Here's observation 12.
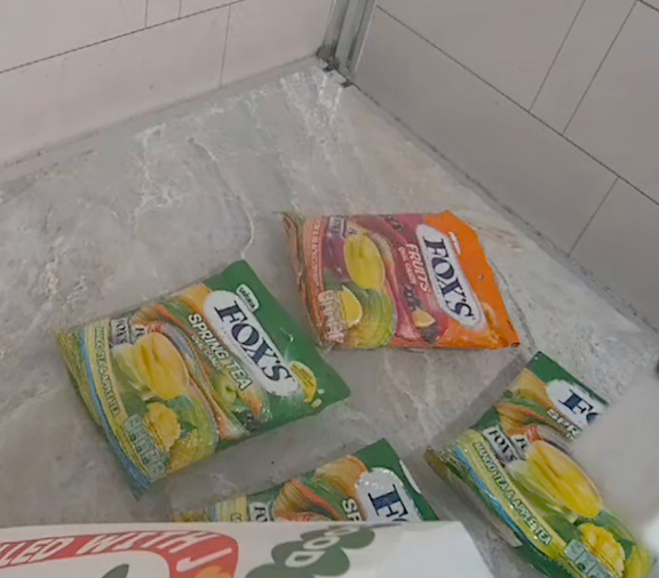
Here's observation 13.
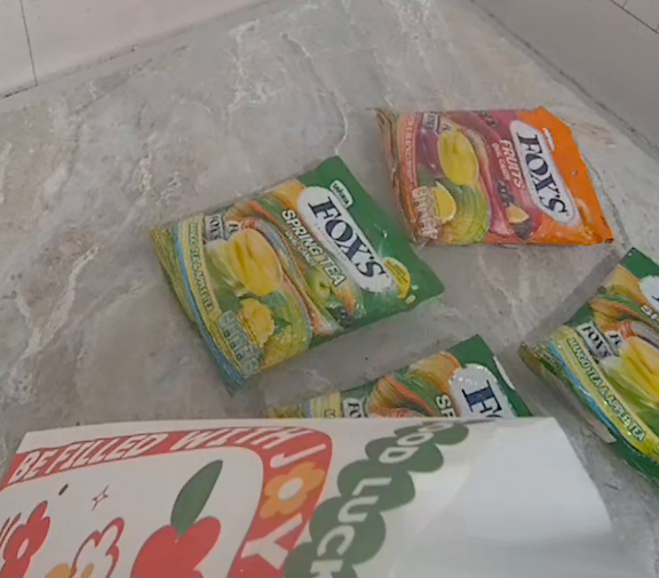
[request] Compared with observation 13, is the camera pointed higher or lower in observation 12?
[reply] higher
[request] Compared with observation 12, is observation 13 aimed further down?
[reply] yes
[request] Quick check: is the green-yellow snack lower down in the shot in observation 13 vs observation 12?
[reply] no
